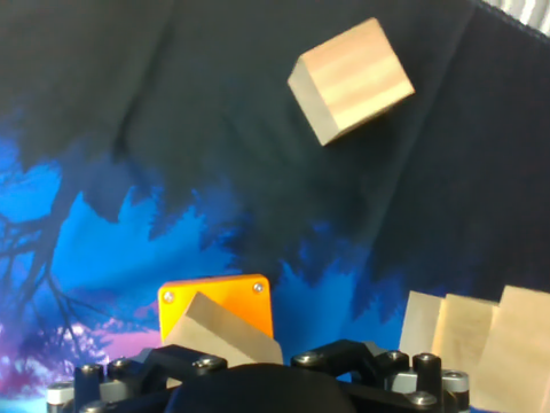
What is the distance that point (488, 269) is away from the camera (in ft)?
1.40

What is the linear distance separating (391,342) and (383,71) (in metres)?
0.21

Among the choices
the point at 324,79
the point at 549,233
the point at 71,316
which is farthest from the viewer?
the point at 549,233

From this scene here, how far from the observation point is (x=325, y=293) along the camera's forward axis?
16.12 inches

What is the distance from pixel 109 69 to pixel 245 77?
0.10 m

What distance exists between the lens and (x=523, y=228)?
0.43 metres

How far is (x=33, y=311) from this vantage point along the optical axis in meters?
0.38

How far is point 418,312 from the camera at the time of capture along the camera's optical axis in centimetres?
39.3

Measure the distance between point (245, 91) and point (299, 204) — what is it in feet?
0.33

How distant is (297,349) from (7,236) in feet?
0.77

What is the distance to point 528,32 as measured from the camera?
0.44 metres

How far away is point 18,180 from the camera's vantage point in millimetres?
385

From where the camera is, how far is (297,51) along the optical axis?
1.367ft

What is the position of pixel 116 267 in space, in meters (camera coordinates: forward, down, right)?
(0.390, 0.046, -0.120)

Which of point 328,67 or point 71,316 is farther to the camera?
point 71,316

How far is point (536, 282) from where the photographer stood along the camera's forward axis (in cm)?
43.1

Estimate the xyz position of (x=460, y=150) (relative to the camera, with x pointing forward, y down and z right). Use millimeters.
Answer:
(429, -46, 152)

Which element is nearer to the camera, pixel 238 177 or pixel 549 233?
pixel 238 177

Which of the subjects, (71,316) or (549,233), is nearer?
(71,316)

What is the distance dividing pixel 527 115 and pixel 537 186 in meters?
0.06

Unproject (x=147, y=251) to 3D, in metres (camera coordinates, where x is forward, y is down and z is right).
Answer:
(0.394, 0.034, -0.097)

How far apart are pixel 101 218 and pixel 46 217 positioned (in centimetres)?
4.0

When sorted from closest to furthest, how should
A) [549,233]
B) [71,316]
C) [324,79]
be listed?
[324,79] → [71,316] → [549,233]
